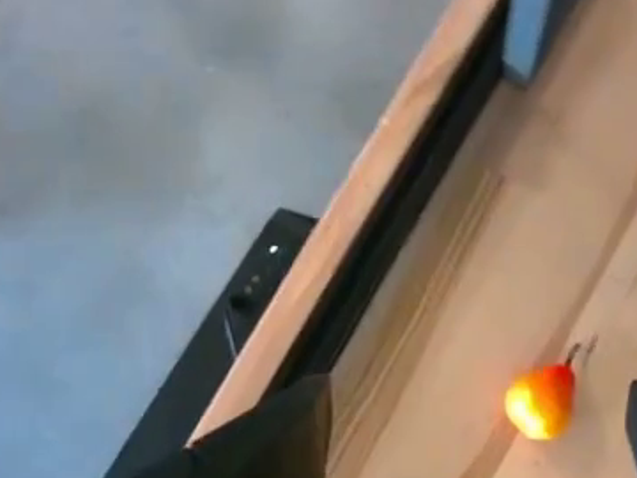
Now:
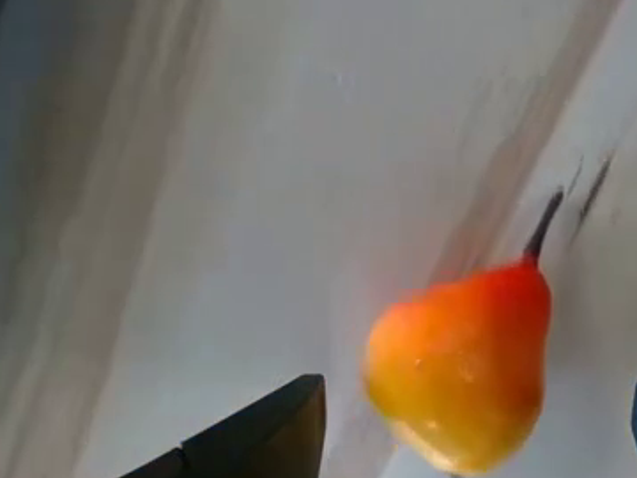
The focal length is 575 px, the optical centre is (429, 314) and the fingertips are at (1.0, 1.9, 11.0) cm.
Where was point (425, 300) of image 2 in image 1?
[528, 375]
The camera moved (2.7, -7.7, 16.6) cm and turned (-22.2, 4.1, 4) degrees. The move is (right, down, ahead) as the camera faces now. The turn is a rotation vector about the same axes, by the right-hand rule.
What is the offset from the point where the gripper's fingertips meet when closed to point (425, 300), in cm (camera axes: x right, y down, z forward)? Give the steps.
In image 1: (528, 375)
Lens distortion: small
Without the rotation = (528, 375) rotated by (22.2, -4.1, -4) degrees = (485, 142)
Disparity in y = 142 - 300 = -158 px
Pixels from centre = 142 - 314 = -172 px
Depth = (focal length × move down - pixels from centre × move ahead) / disparity = (575 × (-7.7) - (-172) × 16.6) / (-158) = (-4427.5 - (-2855.2)) / (-158) = -1572.3 / (-158) = 10.0 cm
Right of the camera = (x - centre x) × depth / focal length = (425 - 429) × 10.0 / 575 = -0.1 cm
Down from the camera = (y - centre y) × depth / focal length = (300 - 314) × 10.0 / 575 = -0.2 cm
From the fingertips = (right, down, depth) - fingertips = (-0.1, -0.2, 10.0) - (1.0, 1.9, 11.0) = (-1.1, -2.1, -1.0) cm
Between the fingers? no
